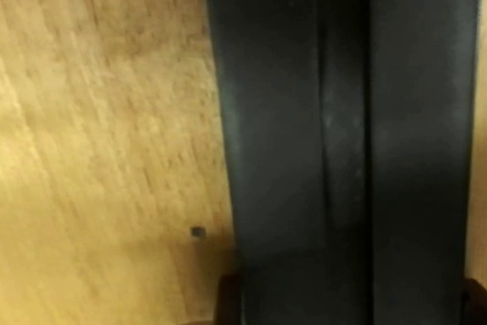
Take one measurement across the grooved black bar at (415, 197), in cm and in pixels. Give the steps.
Actual size: about 2.6 cm
Edges: (371, 197), (467, 197)
Size in pixels = 467 - 371 = 96 px
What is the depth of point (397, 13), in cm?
12.6
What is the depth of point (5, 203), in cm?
16.0
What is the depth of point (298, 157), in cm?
14.0
